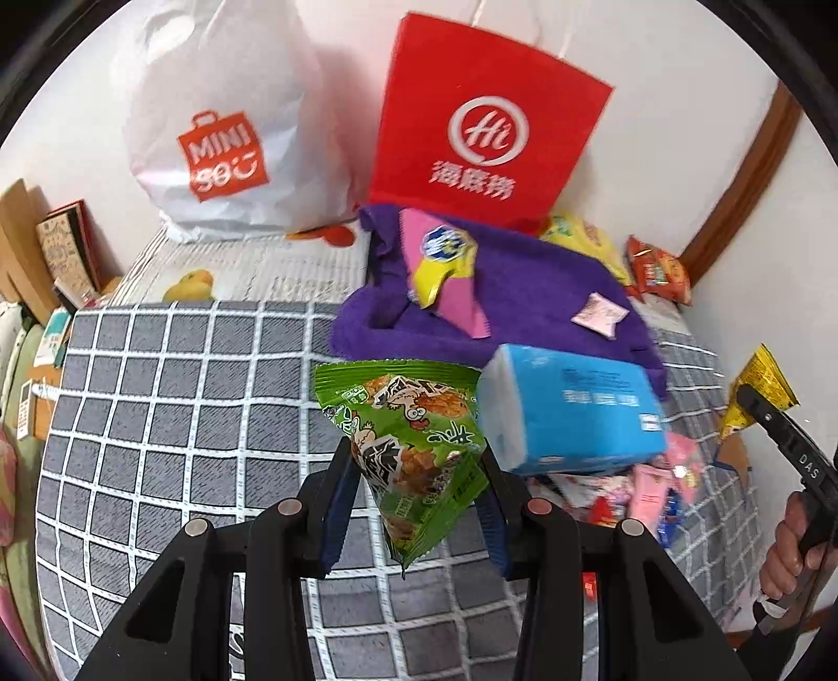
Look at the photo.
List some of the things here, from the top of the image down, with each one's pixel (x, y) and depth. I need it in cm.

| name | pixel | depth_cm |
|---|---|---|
| pink snack packet | [440, 256] | 25.3 |
| red snack bag | [655, 271] | 45.4 |
| purple towel | [529, 289] | 35.5 |
| small pink packet | [599, 314] | 33.5 |
| blue box | [541, 410] | 18.9 |
| small pink packet | [652, 484] | 19.1 |
| red snack bag | [602, 514] | 18.0 |

